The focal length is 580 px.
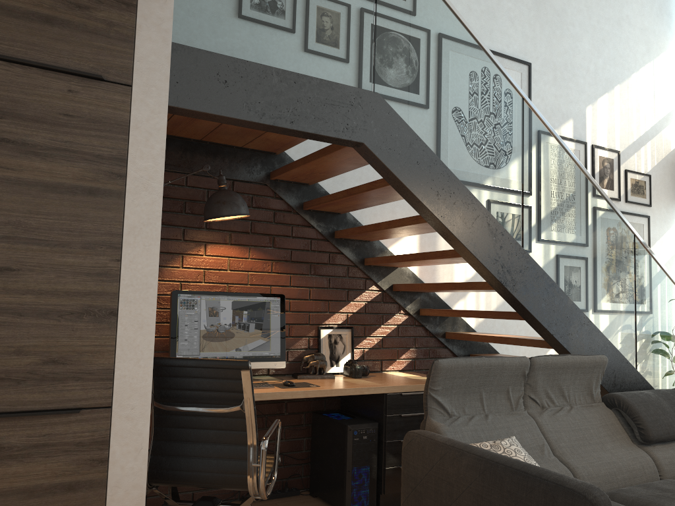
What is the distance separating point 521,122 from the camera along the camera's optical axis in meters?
3.43

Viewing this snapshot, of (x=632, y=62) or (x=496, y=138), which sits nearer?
(x=496, y=138)

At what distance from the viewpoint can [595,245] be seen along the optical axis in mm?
3695

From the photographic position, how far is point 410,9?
10.1 feet

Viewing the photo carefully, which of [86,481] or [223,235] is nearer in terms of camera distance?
[86,481]

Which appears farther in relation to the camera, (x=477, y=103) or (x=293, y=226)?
(x=293, y=226)

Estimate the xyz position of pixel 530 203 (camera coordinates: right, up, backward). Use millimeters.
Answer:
(1134, 288, -3427)

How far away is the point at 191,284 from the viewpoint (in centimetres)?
357

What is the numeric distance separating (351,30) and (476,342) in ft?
9.04

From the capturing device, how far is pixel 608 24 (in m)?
5.80

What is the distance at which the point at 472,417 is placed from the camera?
9.41ft

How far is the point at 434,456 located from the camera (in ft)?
8.32

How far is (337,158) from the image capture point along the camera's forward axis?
3.25m

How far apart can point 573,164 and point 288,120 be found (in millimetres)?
1976

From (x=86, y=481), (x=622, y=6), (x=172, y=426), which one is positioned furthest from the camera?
(x=622, y=6)

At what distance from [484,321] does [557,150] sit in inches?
65.5

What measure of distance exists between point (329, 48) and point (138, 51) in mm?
977

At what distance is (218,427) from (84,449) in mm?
605

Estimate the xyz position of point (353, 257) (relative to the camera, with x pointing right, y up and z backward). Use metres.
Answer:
(0.11, -0.04, -4.14)

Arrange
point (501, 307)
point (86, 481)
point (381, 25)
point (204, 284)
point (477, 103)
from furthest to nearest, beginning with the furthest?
point (501, 307) > point (204, 284) > point (477, 103) > point (381, 25) > point (86, 481)

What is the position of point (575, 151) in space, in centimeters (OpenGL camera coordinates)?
(220, 94, -541)

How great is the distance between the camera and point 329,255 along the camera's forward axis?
407 centimetres

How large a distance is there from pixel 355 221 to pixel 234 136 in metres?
1.11
